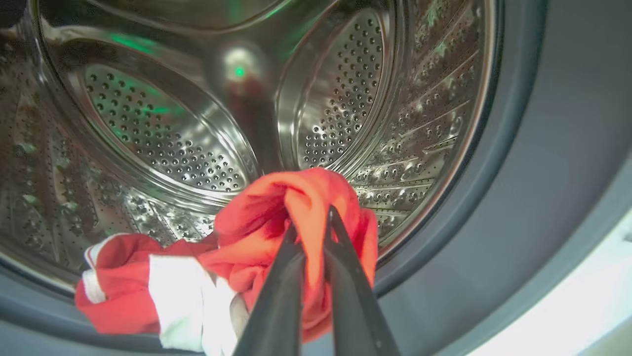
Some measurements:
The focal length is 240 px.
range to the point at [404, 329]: 6.3 inches.
